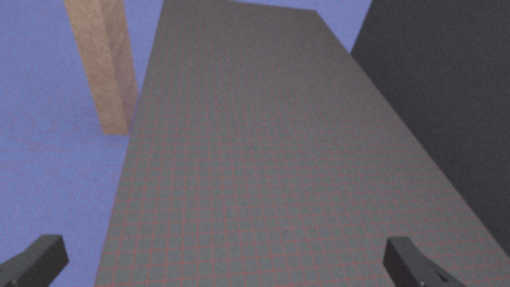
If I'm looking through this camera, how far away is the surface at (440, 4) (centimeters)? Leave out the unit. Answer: 74.4
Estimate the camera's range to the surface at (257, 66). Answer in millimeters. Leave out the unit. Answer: 662
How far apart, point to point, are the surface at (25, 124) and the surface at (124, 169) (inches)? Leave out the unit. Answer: 54.8
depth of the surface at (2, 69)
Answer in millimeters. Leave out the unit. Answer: 1675
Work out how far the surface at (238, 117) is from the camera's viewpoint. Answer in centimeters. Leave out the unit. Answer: 51.6
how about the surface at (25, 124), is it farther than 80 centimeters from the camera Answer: yes
